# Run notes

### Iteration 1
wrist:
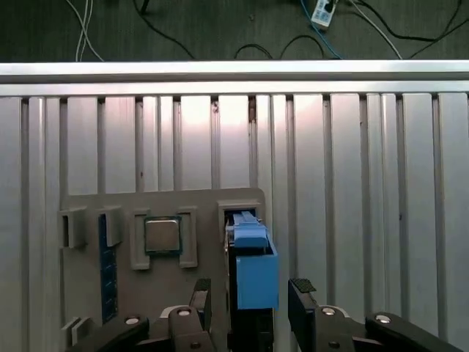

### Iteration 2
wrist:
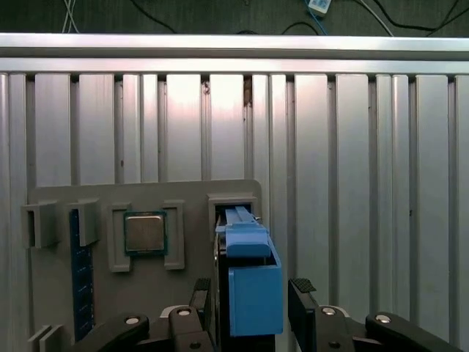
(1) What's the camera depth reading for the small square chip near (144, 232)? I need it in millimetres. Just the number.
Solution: 248
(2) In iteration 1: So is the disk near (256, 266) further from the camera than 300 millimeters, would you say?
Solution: no
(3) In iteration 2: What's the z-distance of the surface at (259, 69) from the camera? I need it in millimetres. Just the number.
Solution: 273
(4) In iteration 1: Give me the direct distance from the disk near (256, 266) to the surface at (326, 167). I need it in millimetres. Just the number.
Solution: 199
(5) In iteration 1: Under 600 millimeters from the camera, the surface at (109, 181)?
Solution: yes
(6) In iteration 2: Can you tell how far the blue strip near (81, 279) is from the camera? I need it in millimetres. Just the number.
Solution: 242
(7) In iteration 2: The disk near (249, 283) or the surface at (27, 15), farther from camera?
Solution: surface at (27, 15)
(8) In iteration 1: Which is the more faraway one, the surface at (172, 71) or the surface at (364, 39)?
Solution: surface at (364, 39)
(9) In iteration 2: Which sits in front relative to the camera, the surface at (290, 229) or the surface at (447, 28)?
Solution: surface at (290, 229)
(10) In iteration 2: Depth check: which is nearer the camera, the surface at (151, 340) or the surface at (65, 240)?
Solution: surface at (151, 340)
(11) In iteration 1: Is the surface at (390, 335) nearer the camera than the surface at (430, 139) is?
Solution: yes
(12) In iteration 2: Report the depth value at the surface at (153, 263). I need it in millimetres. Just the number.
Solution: 260
